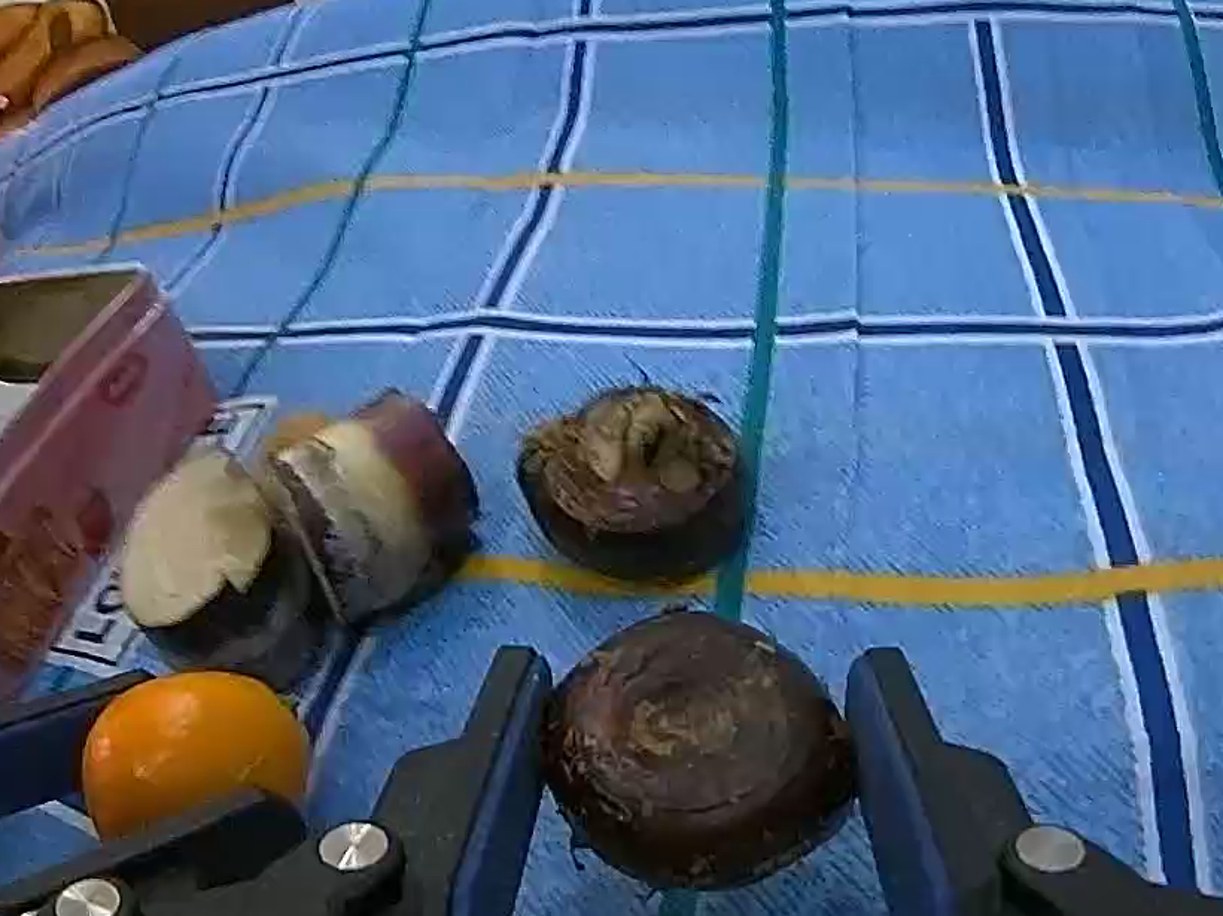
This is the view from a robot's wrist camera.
To crop this photo so the dark round fruit at (636, 489) is cut out but the orange at (173, 745) stays in, which side should be trimmed: right or left?
a) left
b) right
b
Treating the image as a 2D array with row 0 at the bottom, is the dark wrinkled brown fruit at (694, 751) in a higher-numbered row than the dark round fruit at (636, 489)?
a) no
b) yes
a
If a spotlight crossed the photo starting at the right edge, would it light the orange at (173, 745) before or after lighting the centre?
a) after
b) before
a
